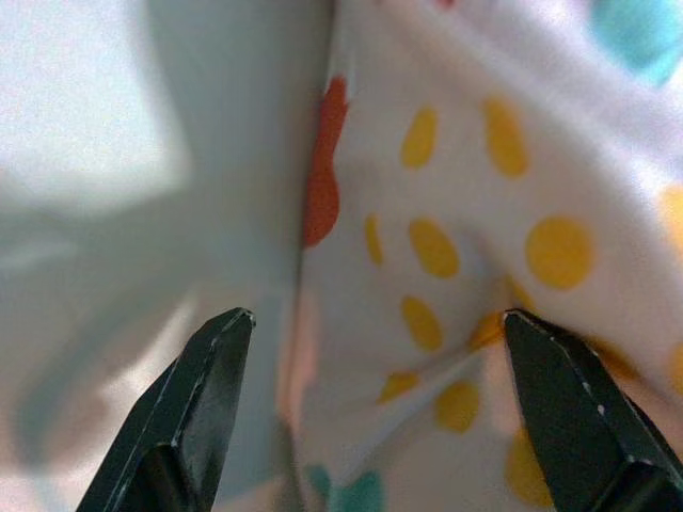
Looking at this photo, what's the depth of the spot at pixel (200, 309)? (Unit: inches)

Approximately 6.0 inches.

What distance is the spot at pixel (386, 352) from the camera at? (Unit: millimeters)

Approximately 131 millimeters.

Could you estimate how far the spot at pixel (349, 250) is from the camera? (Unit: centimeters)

Approximately 14.3 centimeters.

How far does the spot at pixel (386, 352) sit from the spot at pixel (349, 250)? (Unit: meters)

Approximately 0.035 meters.

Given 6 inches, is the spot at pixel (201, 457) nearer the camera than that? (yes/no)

Yes.

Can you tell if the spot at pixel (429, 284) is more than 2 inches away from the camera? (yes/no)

Yes.

